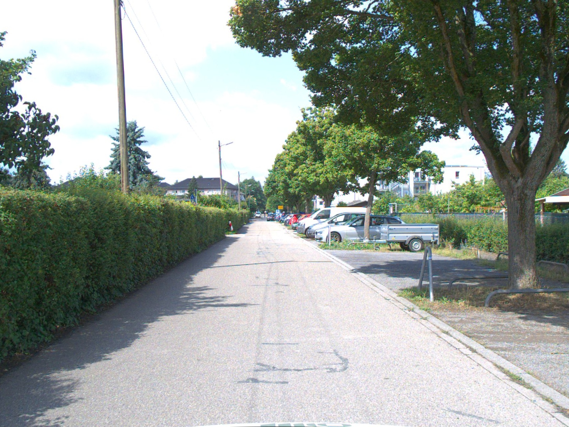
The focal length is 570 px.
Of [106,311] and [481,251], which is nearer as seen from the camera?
[106,311]

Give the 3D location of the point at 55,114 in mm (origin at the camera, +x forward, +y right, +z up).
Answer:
(7792, -3128, 1285)

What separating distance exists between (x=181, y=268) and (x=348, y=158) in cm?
1157

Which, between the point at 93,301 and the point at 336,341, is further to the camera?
the point at 93,301

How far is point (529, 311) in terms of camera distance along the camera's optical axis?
8944 mm

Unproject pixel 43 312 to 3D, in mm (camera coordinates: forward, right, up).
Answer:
(6961, -2942, -1149)

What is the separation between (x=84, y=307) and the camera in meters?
8.23

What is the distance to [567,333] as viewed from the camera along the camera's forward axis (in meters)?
7.40

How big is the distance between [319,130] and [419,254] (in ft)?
61.9

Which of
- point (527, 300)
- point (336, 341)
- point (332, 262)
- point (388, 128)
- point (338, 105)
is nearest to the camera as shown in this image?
point (336, 341)

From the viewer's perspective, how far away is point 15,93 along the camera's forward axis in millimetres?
8161

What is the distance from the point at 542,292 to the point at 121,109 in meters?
9.64

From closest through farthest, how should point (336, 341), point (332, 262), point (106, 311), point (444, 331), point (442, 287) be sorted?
point (336, 341) → point (444, 331) → point (106, 311) → point (442, 287) → point (332, 262)

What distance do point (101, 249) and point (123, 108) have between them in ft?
18.5

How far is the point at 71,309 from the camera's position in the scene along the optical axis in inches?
307

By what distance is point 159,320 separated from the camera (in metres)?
7.96

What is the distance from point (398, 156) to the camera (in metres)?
25.8

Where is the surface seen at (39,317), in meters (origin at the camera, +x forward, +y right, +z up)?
(6.61, -2.84, -1.14)

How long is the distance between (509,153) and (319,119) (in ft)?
100

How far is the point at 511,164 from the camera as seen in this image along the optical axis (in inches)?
398

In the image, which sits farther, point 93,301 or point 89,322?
point 93,301

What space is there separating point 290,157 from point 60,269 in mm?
32960

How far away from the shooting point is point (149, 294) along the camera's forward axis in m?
10.3
